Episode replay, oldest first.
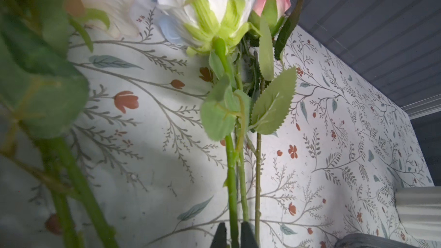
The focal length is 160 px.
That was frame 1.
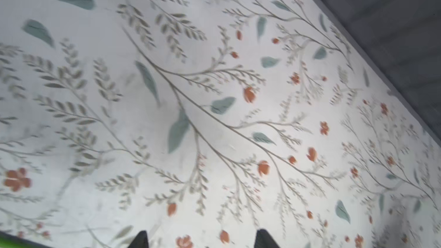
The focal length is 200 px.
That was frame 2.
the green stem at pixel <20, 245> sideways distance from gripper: left by 115 mm
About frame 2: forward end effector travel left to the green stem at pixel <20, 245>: 22 mm
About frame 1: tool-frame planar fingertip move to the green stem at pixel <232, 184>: right by 0 mm / up by 16 mm
